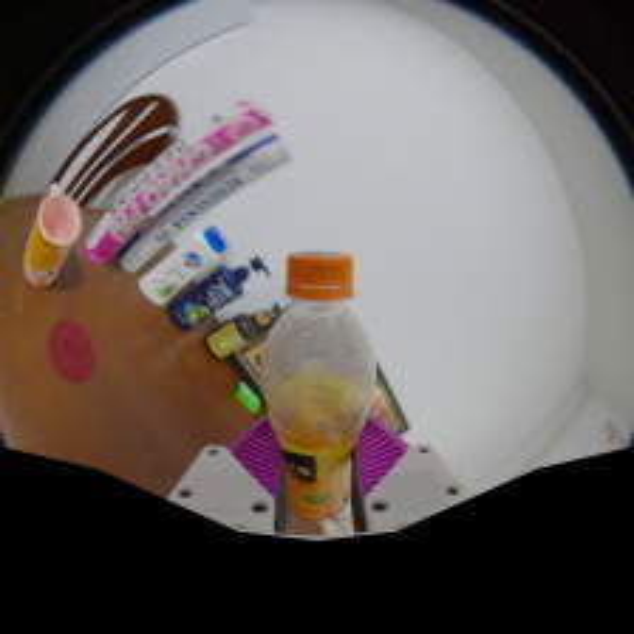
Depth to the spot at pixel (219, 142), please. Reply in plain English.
The spot at pixel (219, 142) has a depth from the camera of 264 mm.
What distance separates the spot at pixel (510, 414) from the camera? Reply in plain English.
The camera sees the spot at pixel (510, 414) at a depth of 880 mm.
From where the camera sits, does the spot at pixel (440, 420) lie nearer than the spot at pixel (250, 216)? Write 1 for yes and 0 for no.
0
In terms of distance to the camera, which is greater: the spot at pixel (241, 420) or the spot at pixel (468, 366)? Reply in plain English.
Depth comparison of the spot at pixel (241, 420) and the spot at pixel (468, 366): the farther is the spot at pixel (468, 366).
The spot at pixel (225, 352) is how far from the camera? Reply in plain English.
The depth of the spot at pixel (225, 352) is 565 mm.
